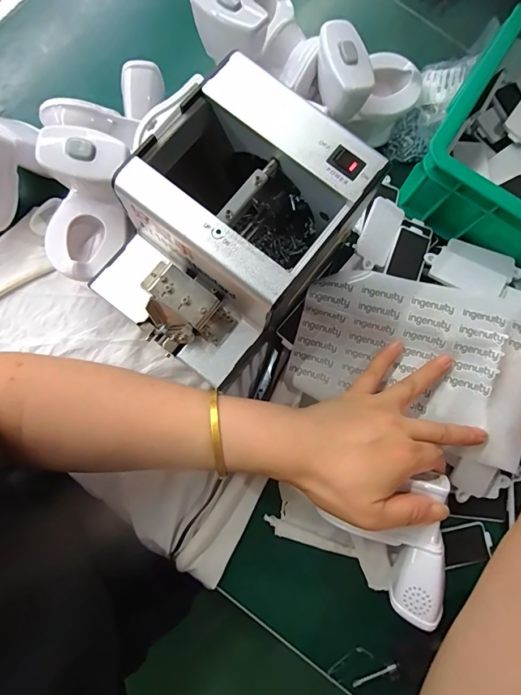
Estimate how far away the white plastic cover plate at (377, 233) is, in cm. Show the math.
Endpoints: (391, 201), (364, 270)
Actual size ≈ 6.7 cm
Size in pixels = √((391 - 364)² + (270 - 201)²) = 74 px
Focal length ≈ 380 px
Depth = focal length × actual size / size in pixels = 380 × 6.7 / 74 = 34.4 cm
